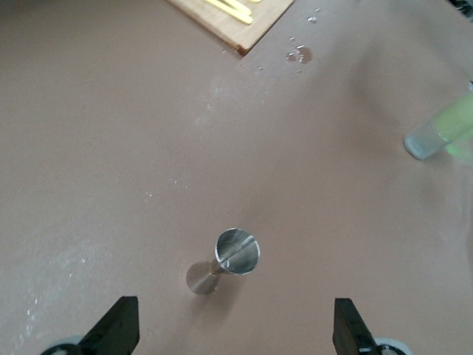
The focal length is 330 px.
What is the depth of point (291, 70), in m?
0.712
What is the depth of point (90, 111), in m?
0.455
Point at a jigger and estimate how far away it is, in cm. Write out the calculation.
Position in the image: (207, 272)
Edge pixels: (186, 279), (256, 241)
Span in pixels = √((256 - 186)² + (279 - 241)²) = 80 px
Physical span ≈ 10.2 cm
Depth = focal length × physical span / span in pixels = 330 × 10.2 / 80 = 42.1 cm
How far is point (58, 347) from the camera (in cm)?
10.4
